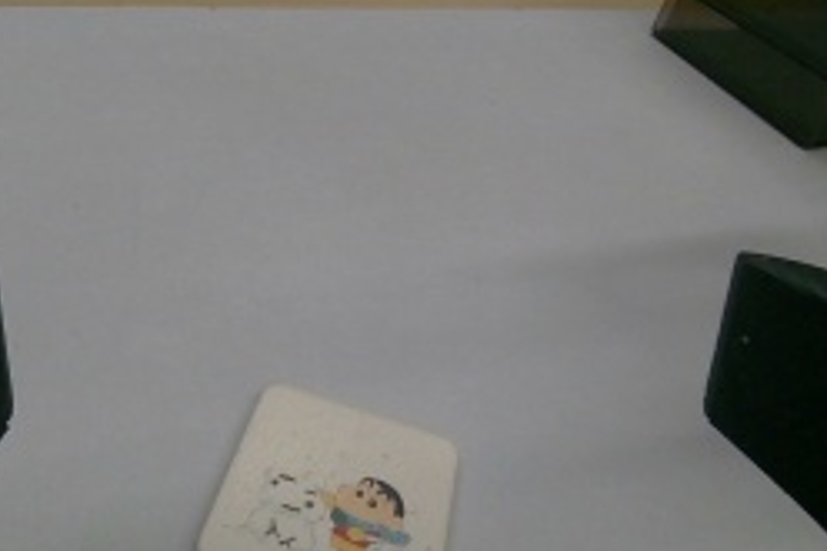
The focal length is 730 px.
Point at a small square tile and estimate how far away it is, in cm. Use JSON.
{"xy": [328, 532], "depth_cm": 17.9}
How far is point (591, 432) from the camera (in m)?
0.222
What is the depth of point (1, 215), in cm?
25.4
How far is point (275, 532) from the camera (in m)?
0.177
